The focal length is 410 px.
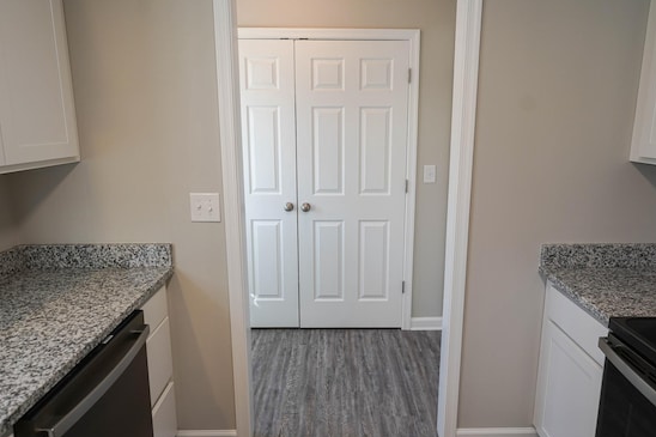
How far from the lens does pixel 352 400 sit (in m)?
2.30

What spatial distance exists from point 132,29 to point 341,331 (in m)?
2.31

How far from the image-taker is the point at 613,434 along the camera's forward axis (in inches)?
50.0

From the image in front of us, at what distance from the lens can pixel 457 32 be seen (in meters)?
1.63

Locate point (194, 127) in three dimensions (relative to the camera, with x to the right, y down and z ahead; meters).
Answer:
(-0.54, -0.37, 1.69)

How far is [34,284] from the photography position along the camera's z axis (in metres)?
1.62

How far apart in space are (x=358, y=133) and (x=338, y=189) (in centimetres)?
41

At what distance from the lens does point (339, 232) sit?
9.56ft

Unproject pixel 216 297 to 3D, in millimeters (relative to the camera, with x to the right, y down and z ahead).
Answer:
(-489, 346, 1833)

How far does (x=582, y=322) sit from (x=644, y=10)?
4.07 feet

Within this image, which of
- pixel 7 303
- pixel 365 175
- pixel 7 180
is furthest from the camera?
pixel 365 175

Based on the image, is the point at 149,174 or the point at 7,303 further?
the point at 149,174

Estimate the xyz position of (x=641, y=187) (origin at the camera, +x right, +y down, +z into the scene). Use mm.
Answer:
(1335, -133, 1693)

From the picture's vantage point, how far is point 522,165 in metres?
1.68

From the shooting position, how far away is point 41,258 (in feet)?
5.89

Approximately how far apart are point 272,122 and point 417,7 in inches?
47.1

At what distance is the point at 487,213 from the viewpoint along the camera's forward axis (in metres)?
1.72

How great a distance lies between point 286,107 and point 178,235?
130cm

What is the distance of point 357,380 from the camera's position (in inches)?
97.6

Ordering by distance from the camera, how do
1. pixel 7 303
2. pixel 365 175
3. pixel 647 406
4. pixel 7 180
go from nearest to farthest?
pixel 647 406 → pixel 7 303 → pixel 7 180 → pixel 365 175

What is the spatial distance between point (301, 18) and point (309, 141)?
790 mm

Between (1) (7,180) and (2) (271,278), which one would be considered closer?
(1) (7,180)
